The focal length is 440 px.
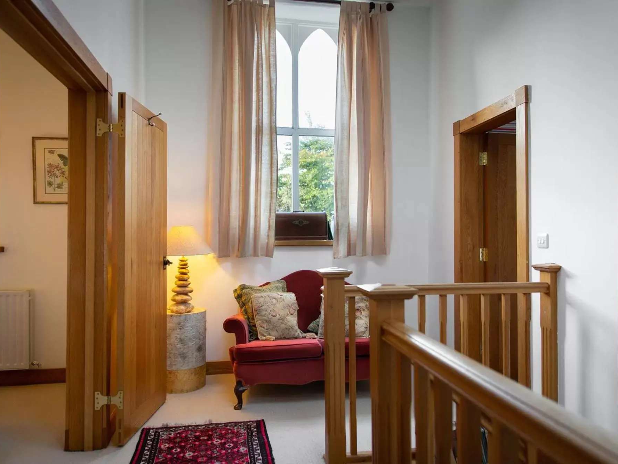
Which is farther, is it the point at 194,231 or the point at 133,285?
the point at 194,231

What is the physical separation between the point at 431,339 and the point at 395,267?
3077 mm

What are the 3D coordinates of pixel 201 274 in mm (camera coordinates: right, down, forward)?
(-948, 376, 3814)

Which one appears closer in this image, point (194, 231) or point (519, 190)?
point (519, 190)

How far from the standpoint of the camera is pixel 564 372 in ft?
8.04

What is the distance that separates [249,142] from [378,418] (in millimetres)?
2888

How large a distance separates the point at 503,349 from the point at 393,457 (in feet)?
4.57

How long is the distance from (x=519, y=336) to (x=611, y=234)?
0.80 m

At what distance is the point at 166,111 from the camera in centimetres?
381

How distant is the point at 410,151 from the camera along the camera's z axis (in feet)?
13.6

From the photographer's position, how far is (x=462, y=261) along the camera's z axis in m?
3.56

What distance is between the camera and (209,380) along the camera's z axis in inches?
144

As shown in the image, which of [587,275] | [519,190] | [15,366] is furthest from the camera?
[15,366]

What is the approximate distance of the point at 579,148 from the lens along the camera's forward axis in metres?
2.37

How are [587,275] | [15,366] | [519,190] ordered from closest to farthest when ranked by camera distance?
[587,275], [519,190], [15,366]

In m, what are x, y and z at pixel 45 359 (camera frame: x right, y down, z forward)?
(-2.16, 1.05, 3.55)

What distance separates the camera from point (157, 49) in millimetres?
3791

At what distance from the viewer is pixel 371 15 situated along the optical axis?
400 centimetres

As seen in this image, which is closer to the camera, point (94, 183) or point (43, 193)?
point (94, 183)

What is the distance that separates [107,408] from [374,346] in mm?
1898

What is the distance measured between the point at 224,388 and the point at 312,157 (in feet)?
7.20

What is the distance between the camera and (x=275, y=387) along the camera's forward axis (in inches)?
138

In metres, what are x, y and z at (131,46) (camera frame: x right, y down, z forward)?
(-1.37, -1.43, 3.35)
